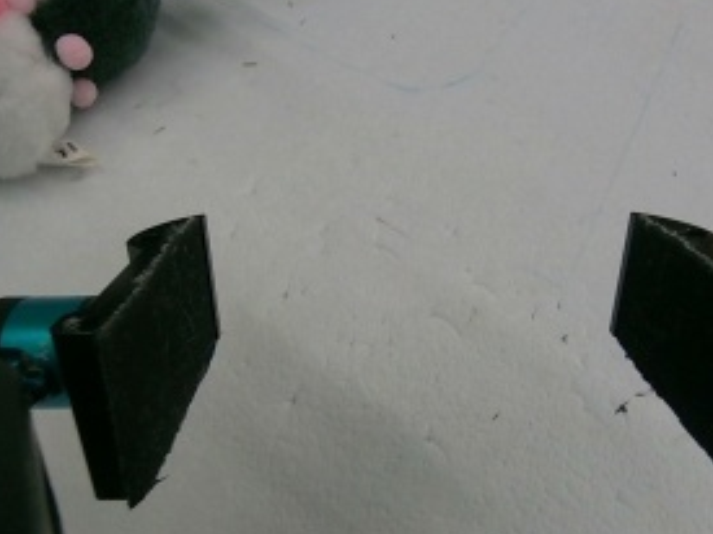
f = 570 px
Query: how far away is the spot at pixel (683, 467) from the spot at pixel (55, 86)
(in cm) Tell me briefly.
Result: Approximately 21.0cm.
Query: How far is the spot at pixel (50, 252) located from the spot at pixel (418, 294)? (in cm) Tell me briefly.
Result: Close to 11.0cm.
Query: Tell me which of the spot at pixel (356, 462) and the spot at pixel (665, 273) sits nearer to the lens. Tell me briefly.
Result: The spot at pixel (665, 273), by the look of it.
